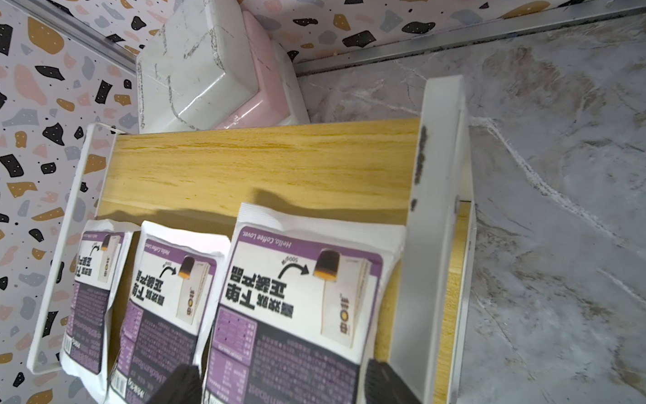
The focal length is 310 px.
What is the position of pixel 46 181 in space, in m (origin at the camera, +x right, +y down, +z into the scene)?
(-0.587, -0.040, 0.576)

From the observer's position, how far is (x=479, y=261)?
1.378 feet

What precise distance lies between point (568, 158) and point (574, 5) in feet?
0.646

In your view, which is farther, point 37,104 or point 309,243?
point 37,104

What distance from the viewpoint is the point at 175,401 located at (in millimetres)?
72

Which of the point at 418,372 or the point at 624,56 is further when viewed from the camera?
the point at 624,56

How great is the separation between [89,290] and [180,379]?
0.645 ft

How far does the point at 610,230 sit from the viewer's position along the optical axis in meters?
0.375

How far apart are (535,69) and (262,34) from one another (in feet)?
1.341

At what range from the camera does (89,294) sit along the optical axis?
0.213 meters

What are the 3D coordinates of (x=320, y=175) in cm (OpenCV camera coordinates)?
(-0.2, -1.3, 15.9)

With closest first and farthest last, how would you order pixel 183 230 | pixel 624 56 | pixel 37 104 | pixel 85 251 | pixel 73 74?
1. pixel 183 230
2. pixel 85 251
3. pixel 624 56
4. pixel 37 104
5. pixel 73 74

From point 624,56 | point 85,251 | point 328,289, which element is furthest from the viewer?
point 624,56

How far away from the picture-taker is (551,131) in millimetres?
416

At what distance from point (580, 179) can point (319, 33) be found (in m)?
0.434

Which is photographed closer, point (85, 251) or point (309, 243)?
point (309, 243)

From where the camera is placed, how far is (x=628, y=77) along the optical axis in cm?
39.6

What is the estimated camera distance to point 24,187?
546 mm

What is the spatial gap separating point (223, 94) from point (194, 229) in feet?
0.875

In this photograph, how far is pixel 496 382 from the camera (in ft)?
1.274

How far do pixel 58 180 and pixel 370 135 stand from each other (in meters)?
0.745

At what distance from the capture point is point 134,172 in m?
0.243

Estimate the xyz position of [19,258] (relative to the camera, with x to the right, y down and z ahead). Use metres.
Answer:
(-0.618, 0.107, 0.546)
